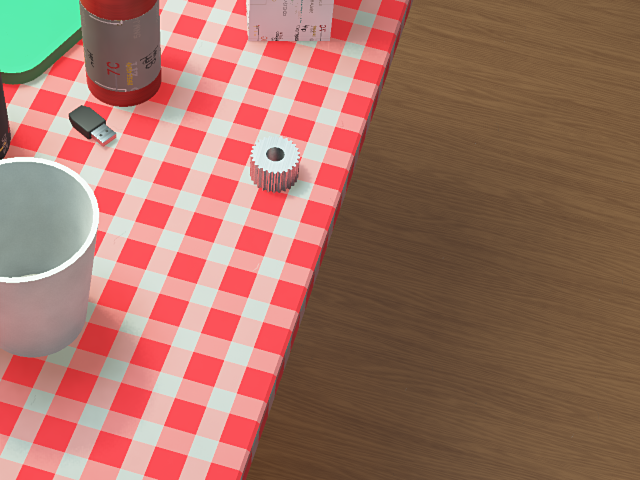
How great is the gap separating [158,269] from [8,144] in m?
0.134

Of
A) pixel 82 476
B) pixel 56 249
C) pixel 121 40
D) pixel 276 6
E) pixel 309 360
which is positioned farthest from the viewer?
pixel 309 360

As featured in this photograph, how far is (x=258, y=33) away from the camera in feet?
3.190

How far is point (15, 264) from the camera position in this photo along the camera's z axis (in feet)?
2.736

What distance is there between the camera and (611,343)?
158.7 cm

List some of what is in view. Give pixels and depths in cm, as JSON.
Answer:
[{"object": "gear", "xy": [274, 164], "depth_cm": 88.8}]

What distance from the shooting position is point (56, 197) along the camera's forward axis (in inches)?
31.31

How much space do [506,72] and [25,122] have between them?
40.10 inches

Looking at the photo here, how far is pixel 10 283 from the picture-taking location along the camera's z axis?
732 millimetres

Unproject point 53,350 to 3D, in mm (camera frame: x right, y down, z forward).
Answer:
(-155, 64, 814)

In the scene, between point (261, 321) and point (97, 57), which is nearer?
point (261, 321)

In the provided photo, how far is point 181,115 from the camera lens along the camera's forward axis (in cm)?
93.3

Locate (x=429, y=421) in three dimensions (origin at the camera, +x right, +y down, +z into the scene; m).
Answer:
(0.118, 0.196, 1.510)

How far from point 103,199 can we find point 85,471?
191mm

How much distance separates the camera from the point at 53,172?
782 mm

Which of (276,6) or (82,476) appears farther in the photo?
(276,6)

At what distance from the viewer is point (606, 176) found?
1734 millimetres

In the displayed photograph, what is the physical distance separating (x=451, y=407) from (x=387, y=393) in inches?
2.80
